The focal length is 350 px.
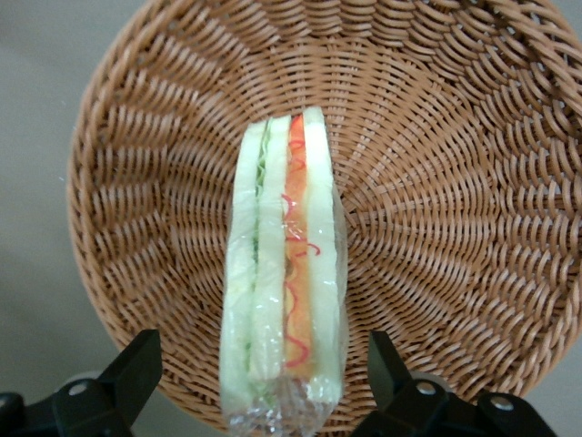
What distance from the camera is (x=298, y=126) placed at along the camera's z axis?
0.621 feet

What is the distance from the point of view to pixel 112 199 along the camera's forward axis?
21.0 centimetres

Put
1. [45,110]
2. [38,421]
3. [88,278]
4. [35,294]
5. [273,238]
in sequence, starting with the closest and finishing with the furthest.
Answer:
[38,421]
[273,238]
[88,278]
[45,110]
[35,294]

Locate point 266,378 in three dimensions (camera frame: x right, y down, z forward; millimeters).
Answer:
(-10, 59, 133)

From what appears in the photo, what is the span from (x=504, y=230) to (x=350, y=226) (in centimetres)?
9.5

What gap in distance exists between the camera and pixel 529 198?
7.84 inches

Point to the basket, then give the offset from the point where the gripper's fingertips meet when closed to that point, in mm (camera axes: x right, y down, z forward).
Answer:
[436, 181], offset (100, -78, 52)

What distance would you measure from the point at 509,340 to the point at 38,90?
13.50 inches

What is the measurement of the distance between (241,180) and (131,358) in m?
0.095

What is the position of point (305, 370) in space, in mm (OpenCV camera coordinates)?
(4, 56, 135)

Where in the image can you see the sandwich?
[283,274]

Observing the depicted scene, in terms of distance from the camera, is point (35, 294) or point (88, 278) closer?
point (88, 278)

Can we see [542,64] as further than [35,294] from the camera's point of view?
No

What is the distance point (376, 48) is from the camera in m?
0.207

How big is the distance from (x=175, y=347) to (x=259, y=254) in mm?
122

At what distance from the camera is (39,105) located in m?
0.242

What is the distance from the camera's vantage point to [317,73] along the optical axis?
0.694 feet

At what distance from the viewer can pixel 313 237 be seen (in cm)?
15.8

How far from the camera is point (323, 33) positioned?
20.6cm
